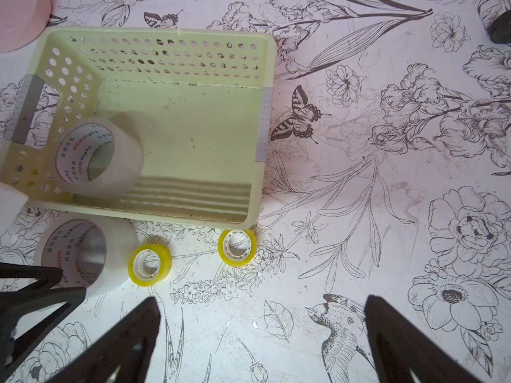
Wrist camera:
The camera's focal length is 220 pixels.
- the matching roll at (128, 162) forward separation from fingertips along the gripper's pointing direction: 19.8 cm
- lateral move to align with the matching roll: 17.5 cm left
